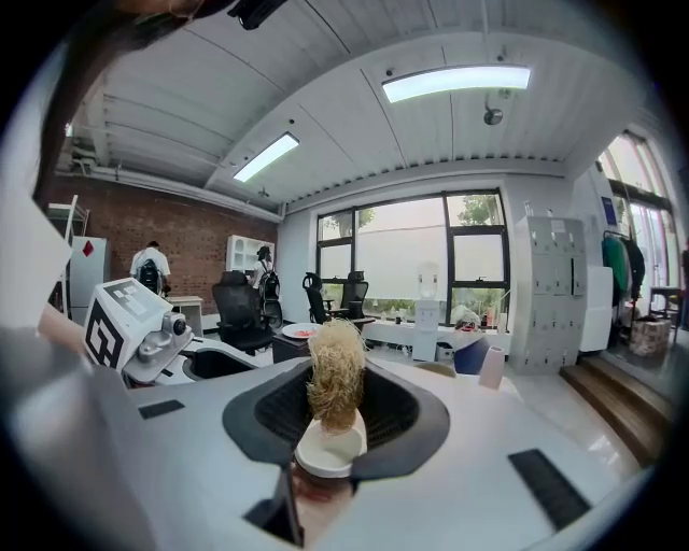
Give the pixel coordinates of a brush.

[336, 364]

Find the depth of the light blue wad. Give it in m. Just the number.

light blue wad not found

